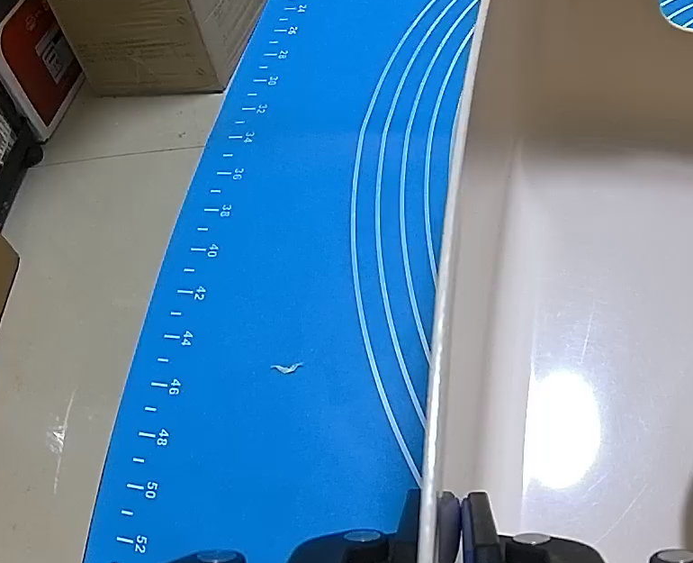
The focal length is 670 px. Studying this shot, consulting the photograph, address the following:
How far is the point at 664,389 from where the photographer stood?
213mm

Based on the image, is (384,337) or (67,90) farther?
(67,90)

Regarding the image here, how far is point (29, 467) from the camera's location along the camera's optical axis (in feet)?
2.427

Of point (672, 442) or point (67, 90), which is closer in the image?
point (672, 442)

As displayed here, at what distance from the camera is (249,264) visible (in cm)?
26.6

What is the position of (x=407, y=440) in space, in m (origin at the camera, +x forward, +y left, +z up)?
(0.221, -0.020, -0.053)

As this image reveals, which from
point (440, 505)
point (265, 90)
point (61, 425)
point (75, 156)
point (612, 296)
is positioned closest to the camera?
point (440, 505)

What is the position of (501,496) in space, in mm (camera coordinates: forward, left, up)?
(202, -49, -68)

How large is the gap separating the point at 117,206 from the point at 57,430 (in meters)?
0.327

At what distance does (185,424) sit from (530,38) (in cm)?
18.6

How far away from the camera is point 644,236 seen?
0.248 metres

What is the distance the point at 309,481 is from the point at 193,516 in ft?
0.142

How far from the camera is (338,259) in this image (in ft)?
0.857

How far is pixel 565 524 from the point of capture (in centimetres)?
19.6

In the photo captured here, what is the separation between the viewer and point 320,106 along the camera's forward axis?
306 millimetres

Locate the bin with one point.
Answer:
(449, 296)

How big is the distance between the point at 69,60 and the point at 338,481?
3.363 ft

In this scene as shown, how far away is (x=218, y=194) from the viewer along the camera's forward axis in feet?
0.944
